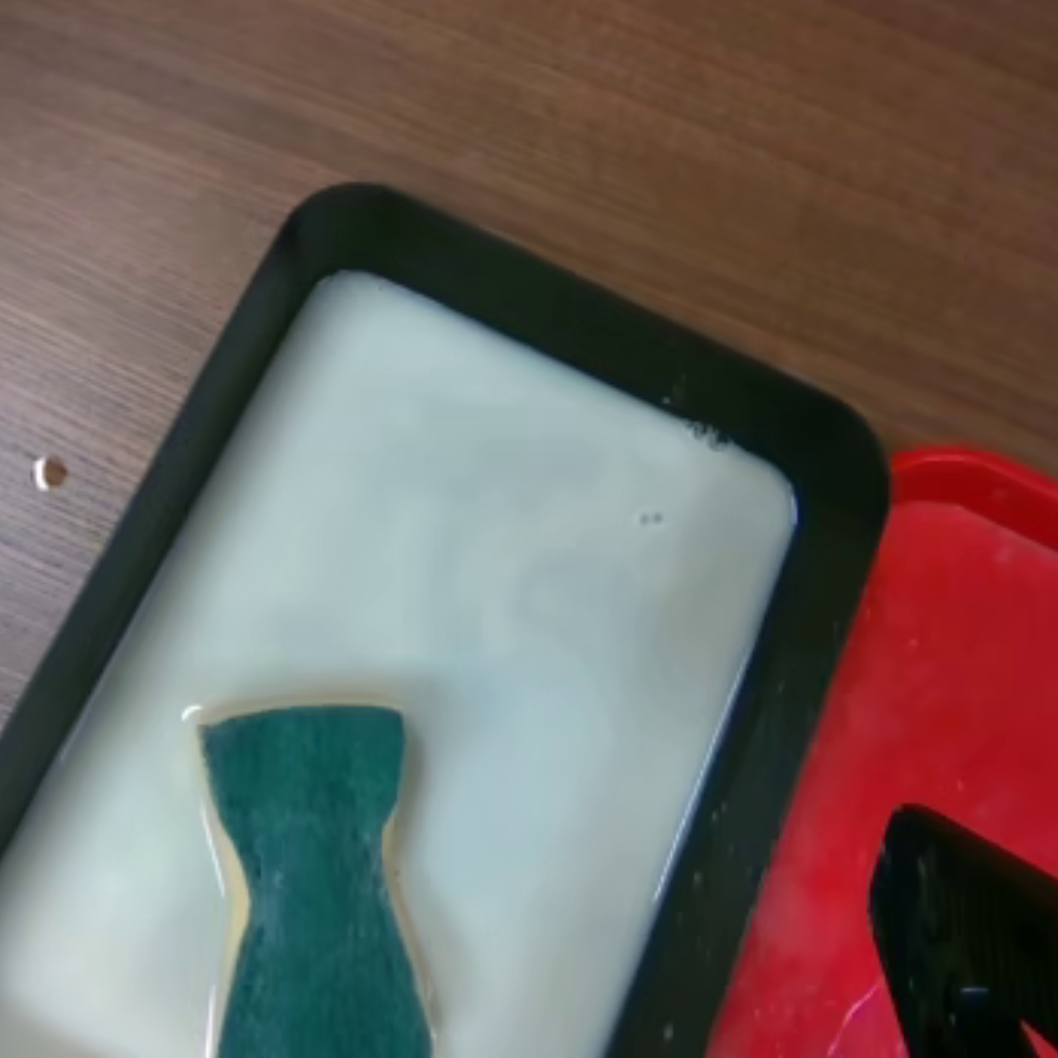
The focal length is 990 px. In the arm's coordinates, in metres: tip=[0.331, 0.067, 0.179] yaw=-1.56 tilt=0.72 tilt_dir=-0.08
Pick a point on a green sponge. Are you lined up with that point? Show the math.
Green sponge: pixel (304, 765)
Spot straight below the gripper: (327, 811)
Gap right in the picture ≈ -0.007 m
Gap up in the picture ≈ 0.012 m
Picture right, in the arm's axes = (cos(yaw), sin(yaw)) = (cos(-1.56), sin(-1.56)) = (0.011, -1.000)
Picture up, in the arm's axes = (-sin(yaw), cos(yaw)) = (1.000, 0.011)
Move = gap right × picture right + gap up × picture up = -0.007 × (0.011, -1.000) + 0.012 × (1.000, 0.011) = (0.012, 0.007) m
Goal = tip + move = (0.331, 0.067) + (0.012, 0.007) = (0.343, 0.074) m
Distance to move = √(0.012² + 0.007²) = 0.014 m
Lined up (within 0.02 m)? 0.014 < 0.02, so yes
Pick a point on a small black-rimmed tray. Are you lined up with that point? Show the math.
Small black-rimmed tray: pixel (507, 516)
Spot straight below the gripper: (327, 811)
Gap right in the picture ≈ 0.054 m
Gap up in the picture ≈ 0.086 m
Picture right, in the arm's axes = (cos(yaw), sin(yaw)) = (cos(-1.56), sin(-1.56)) = (0.011, -1.000)
Picture up, in the arm's axes = (-sin(yaw), cos(yaw)) = (1.000, 0.011)
Move = gap right × picture right + gap up × picture up = 0.054 × (0.011, -1.000) + 0.086 × (1.000, 0.011) = (0.087, -0.053) m
Goal = tip + move = (0.331, 0.067) + (0.087, -0.053) = (0.418, 0.014) m
Distance to move = √(0.087² + (-0.053)²) = 0.102 m
Lined up (within 0.02 m)? 0.102 ≥ 0.02, so no
